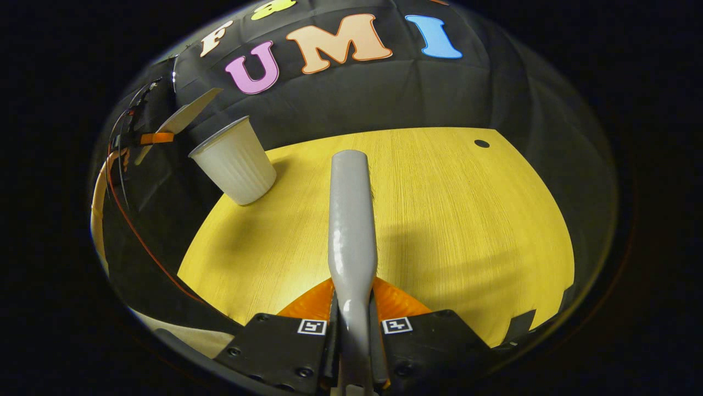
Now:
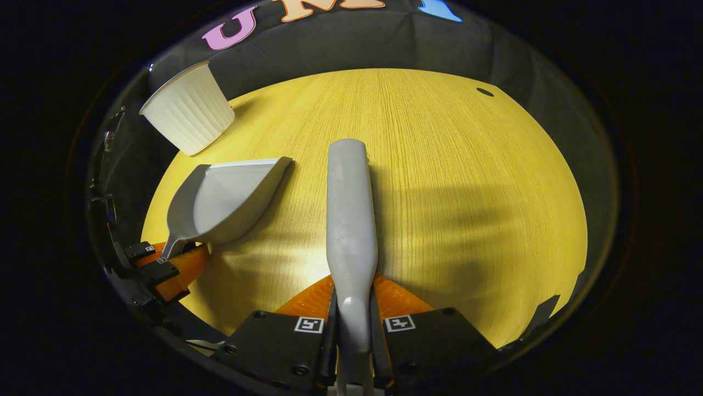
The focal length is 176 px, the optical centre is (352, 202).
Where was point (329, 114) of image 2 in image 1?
hidden
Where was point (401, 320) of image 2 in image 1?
on the gripper
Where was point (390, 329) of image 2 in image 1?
on the gripper
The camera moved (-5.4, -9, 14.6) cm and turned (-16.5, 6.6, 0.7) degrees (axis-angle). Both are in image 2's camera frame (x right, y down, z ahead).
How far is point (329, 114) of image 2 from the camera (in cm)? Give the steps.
In image 1: hidden, so can't triangulate
Estimated depth ≈ 24.7 cm
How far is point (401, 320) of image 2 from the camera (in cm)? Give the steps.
In image 1: it moves with the camera, so can't triangulate
Estimated depth ≈ 6.3 cm
